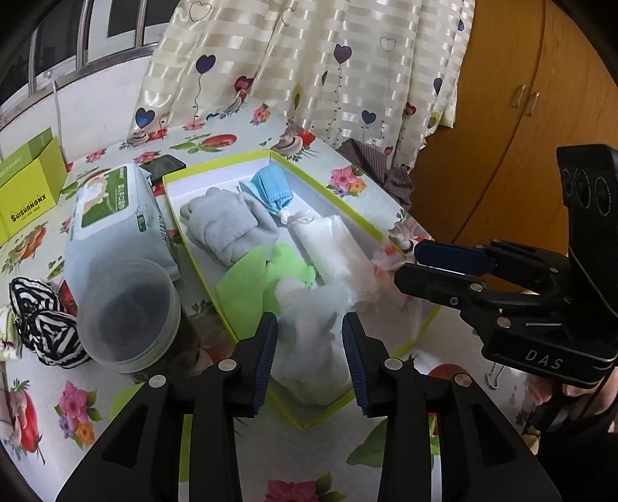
Of the blue mask at (270, 189) and the green cloth at (247, 286), the camera is closer to the green cloth.
The real-world distance between the point at (291, 194) and the green-rimmed white box at (216, 170) is approximately 12 centimetres.
The distance from the camera to the green-rimmed white box at (216, 170) is 27 centimetres.
For the grey sock at (228, 224) versus the point at (291, 194), closer to the camera is the grey sock at (228, 224).
Looking through the camera, the point at (208, 314) is about 17 centimetres away.
The grey sock at (228, 224) and the blue mask at (270, 189) sit about 7 centimetres from each other.
The depth of the point at (293, 307) is 13 centimetres.
